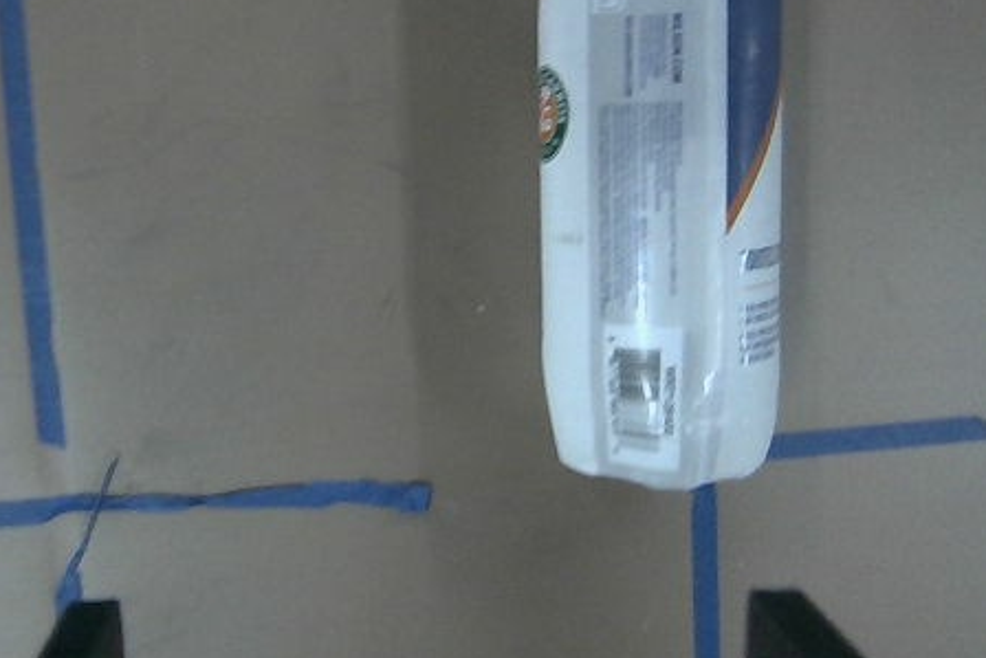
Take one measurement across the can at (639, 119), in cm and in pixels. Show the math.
Actual span ≈ 7.0 cm
Edges: (540, 119), (780, 119)
Span in the image = 780 − 540 = 240 px
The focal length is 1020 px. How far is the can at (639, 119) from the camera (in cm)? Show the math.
Distance from the camera = focal length × actual span ÷ span in the image = 1020 × 7.0 ÷ 240 = 29.8 cm
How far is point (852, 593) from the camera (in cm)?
38.7
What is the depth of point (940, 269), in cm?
37.4
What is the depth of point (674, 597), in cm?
38.5
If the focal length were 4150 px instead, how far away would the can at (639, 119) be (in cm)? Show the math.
Distance from the camera = focal length × actual span ÷ span in the image = 4150 × 7.0 ÷ 240 = 121.0 cm
